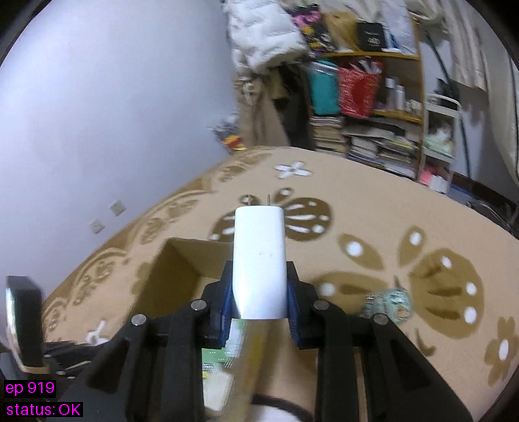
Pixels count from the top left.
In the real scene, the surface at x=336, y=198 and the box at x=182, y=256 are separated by 32 cm, point to point.
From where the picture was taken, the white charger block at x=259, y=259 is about 10 cm away.
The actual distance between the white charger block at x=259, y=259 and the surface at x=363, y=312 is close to 22 cm.
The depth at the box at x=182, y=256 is 29 cm.
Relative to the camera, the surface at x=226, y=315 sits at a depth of 8 cm.
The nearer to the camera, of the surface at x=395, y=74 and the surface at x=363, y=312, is the surface at x=363, y=312.
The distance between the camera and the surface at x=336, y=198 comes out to 40 cm.
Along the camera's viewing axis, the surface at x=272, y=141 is 128 cm out.
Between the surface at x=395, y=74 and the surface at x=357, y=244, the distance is 108 cm.
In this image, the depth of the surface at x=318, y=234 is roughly 34 cm.
